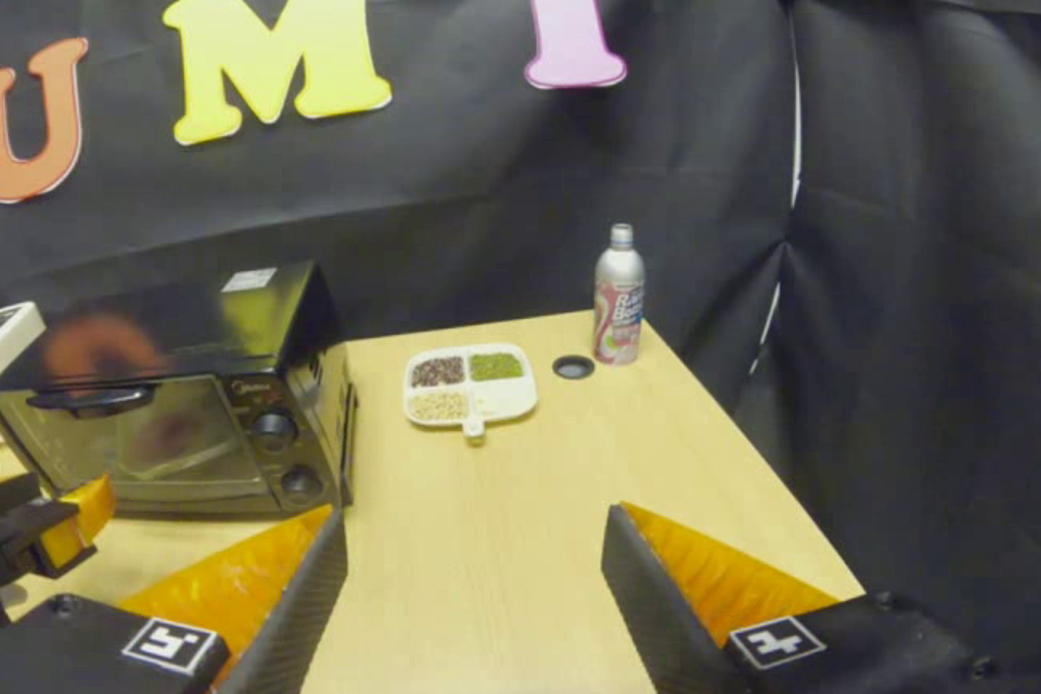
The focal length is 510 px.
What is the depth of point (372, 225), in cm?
74.8
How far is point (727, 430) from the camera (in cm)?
50.7
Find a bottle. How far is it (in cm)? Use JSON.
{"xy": [622, 270], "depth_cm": 60.0}
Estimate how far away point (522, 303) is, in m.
0.836
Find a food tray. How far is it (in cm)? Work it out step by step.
Location: (494, 398)
Opposite edges: (402, 399), (535, 385)
Size in pixels = √((535 − 402)² + (399 − 385)²) = 134 px
Real size ≈ 16.1 cm
Distance = focal length × real size / size in pixels = 510 × 16.1 / 134 = 61.3 cm
